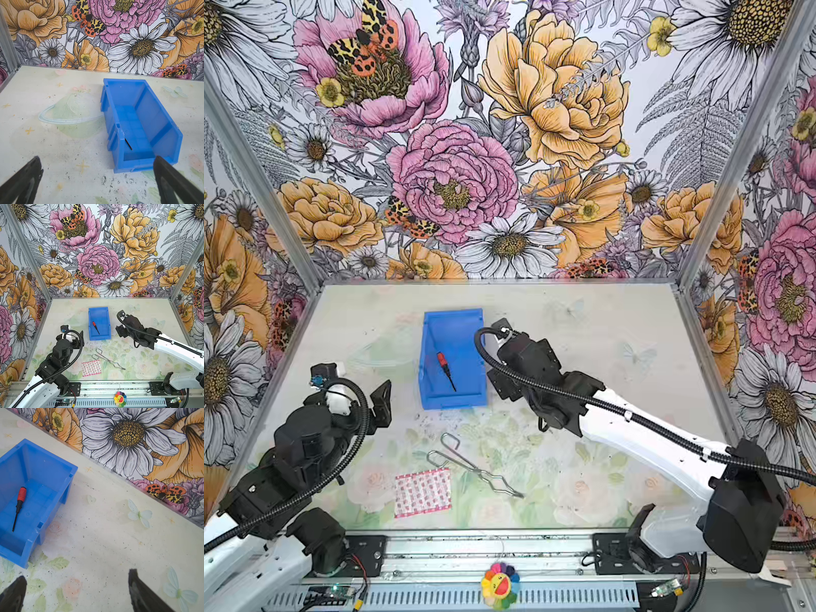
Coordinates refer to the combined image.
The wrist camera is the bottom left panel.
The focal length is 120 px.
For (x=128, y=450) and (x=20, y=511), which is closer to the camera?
(x=20, y=511)

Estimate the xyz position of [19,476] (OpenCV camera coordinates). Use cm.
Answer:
(-22.5, -8.8, 28.2)

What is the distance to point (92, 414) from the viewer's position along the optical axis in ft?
1.390

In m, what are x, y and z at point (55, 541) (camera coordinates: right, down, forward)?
(-0.125, 0.080, 0.291)

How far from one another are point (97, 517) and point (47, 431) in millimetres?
436

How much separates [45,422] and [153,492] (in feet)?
1.841

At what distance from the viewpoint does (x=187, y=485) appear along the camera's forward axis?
51.1cm

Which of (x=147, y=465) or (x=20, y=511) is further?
(x=147, y=465)

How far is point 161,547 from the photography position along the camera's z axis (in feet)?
1.432

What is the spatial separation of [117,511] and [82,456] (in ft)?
0.852

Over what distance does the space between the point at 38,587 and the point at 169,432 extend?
0.540 meters

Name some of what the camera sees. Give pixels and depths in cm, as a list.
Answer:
- screwdriver (19, 503): 27.7 cm

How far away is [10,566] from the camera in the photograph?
224 millimetres

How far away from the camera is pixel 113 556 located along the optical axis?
345 mm

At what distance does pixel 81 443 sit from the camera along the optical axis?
50.5cm

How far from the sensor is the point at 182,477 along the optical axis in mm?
495

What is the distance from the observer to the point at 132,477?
55.1 centimetres

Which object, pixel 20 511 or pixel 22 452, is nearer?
pixel 22 452
